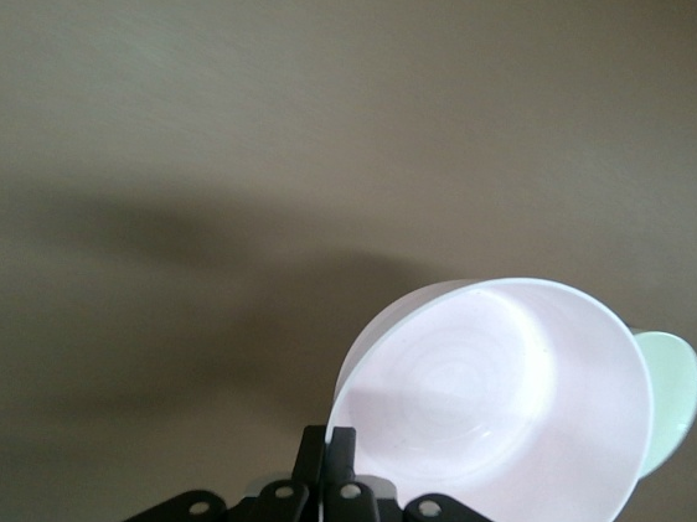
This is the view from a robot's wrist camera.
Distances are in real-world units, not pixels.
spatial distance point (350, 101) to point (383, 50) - 3.2 cm
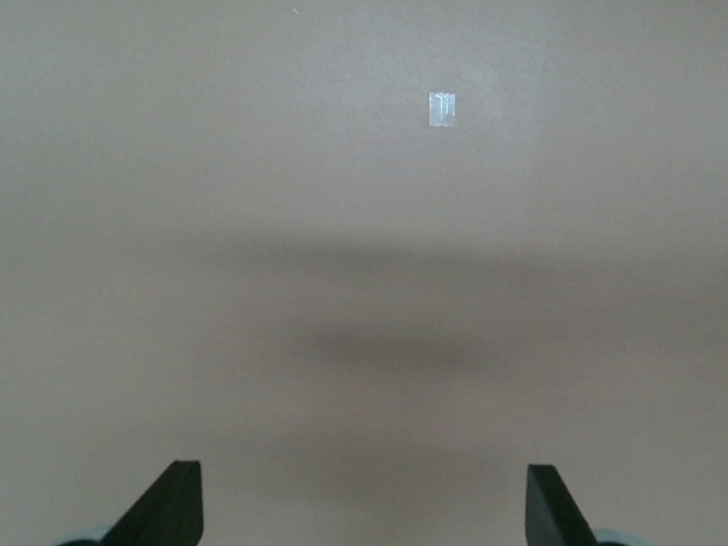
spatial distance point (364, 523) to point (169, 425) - 24.5 cm
